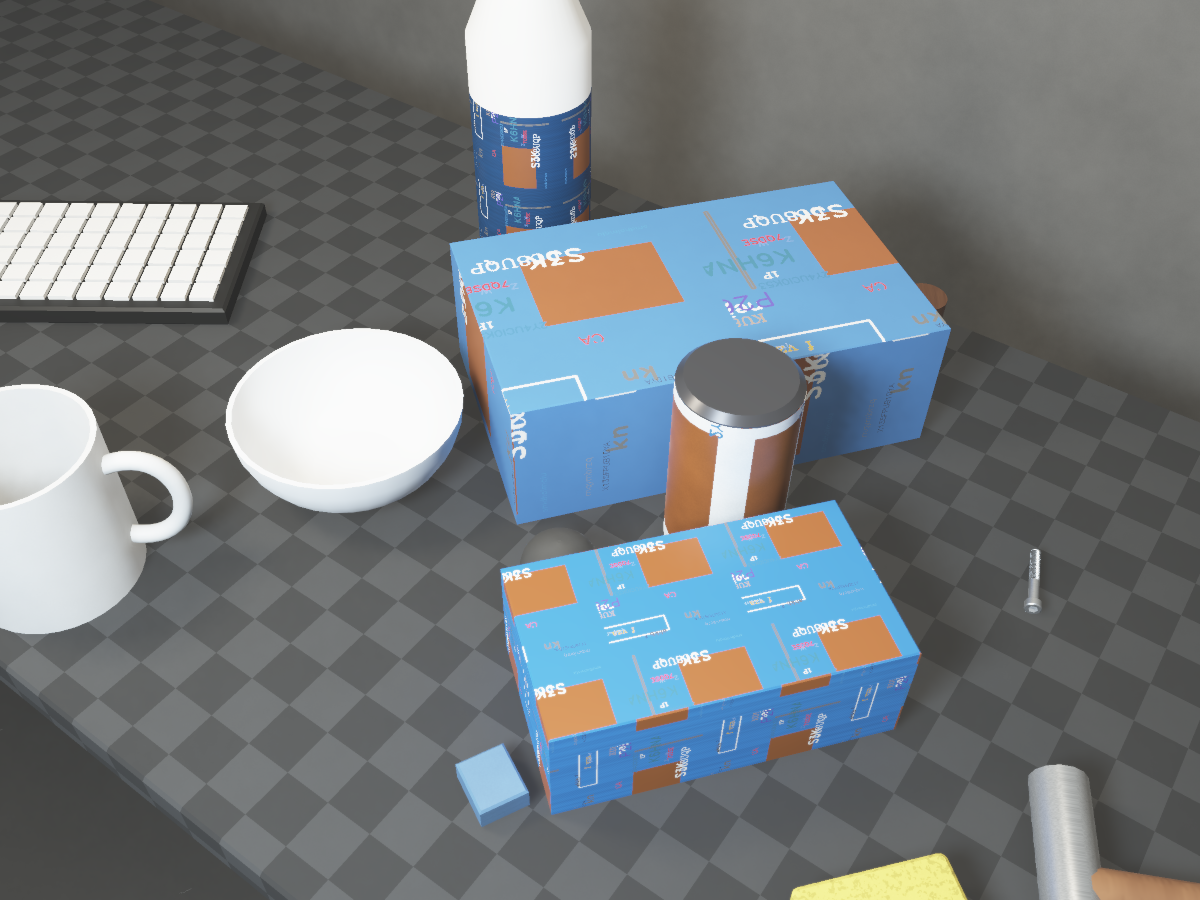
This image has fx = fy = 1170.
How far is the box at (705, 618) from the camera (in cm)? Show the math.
Actual size ≈ 11.6 cm
Edge pixels: (684, 531), (743, 766)
Size in pixels = √((743 - 684)² + (766 - 531)²) = 242 px
Distance from the camera = focal length · actual size / size in pixels = 1170 · 11.6 / 242 = 56.1 cm
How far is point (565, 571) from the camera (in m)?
0.57
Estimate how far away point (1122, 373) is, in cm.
100.1
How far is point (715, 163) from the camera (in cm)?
112.9
